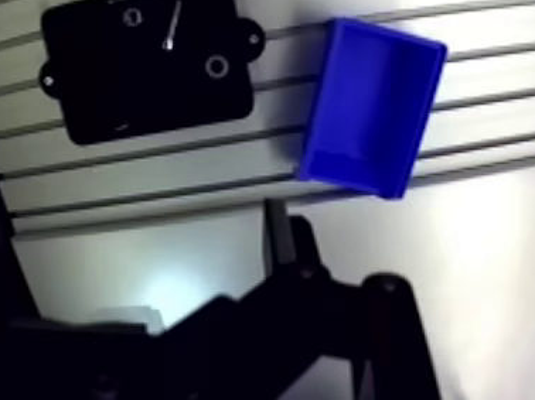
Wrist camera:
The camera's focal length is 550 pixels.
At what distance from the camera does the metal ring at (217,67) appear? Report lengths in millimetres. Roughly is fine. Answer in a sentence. Looking through the camera, the metal ring at (217,67) is about 535 millimetres away.
